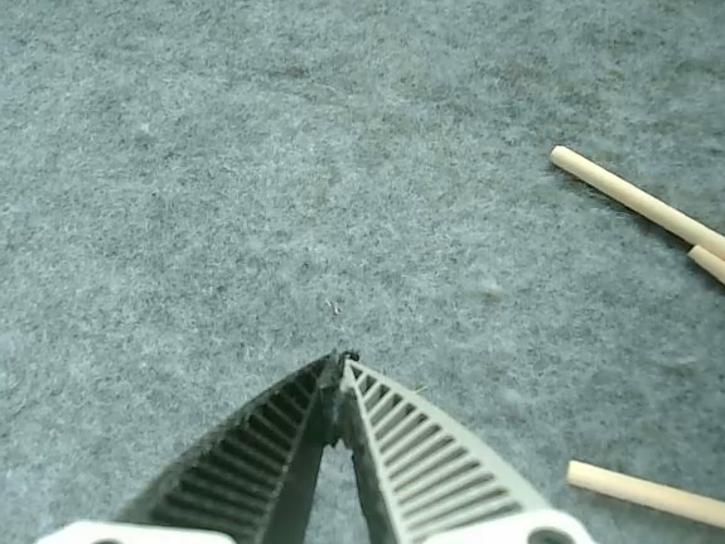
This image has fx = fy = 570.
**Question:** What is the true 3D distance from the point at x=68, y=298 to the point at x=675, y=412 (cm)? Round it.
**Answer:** 18

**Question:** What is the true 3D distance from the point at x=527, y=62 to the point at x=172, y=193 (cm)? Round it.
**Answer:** 13

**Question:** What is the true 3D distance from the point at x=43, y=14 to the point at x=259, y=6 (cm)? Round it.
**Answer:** 9

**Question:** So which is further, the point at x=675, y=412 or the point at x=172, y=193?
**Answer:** point at x=172, y=193

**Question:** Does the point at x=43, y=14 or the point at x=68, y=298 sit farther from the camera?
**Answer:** point at x=43, y=14

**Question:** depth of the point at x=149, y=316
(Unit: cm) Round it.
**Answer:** 18

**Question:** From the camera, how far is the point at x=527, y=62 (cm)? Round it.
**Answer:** 19

